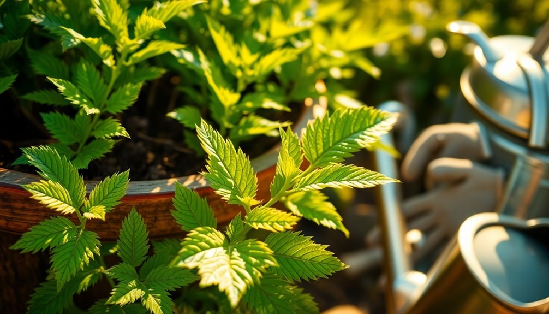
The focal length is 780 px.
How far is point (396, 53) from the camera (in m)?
1.328
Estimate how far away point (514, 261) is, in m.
0.760
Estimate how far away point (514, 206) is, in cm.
88.7
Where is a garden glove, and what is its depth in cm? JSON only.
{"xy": [449, 201], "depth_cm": 101.7}
